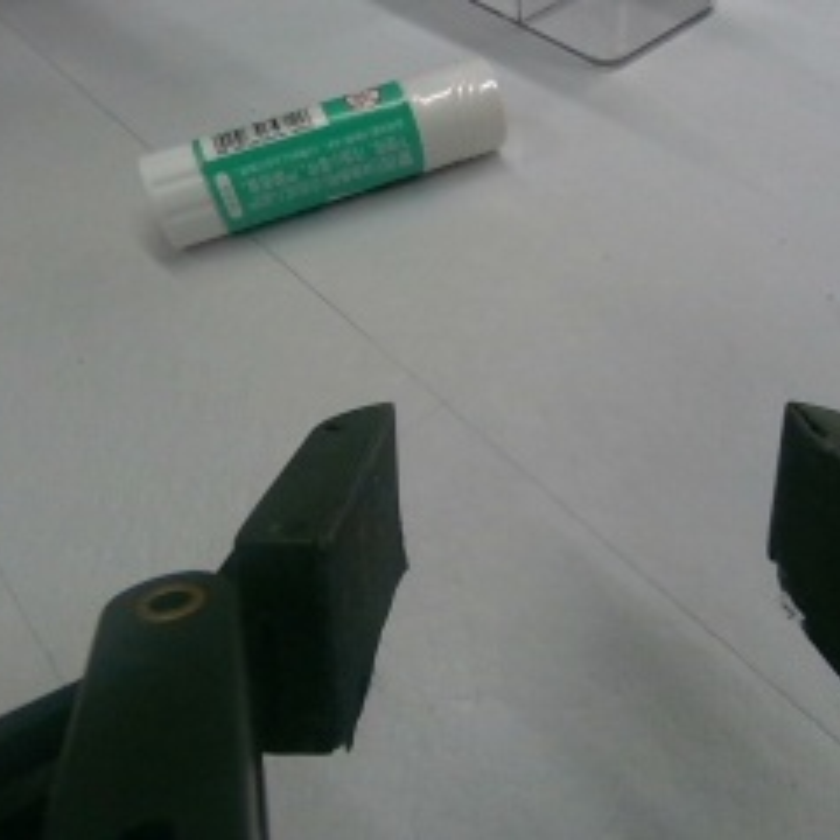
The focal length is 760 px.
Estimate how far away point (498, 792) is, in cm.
12.8
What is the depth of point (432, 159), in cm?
21.1
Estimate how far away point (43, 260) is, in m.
0.210
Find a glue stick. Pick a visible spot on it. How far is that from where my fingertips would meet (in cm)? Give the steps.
Where the fingertips would meet: pixel (579, 477), depth: about 11.2 cm
Glue stick: pixel (323, 152), depth: about 19.8 cm
Ahead = object depth - fingertip depth = 19.8 - 11.2 = 8.6 cm
Right of the fingertips: about -6.0 cm
Down from the fingertips: about -7.9 cm
Straight-line distance = sqrt(ahead^2 + right^2 + down^2) = sqrt(8.6^2 + (-6.0)^2 + (-7.9)^2) = 13.1 cm
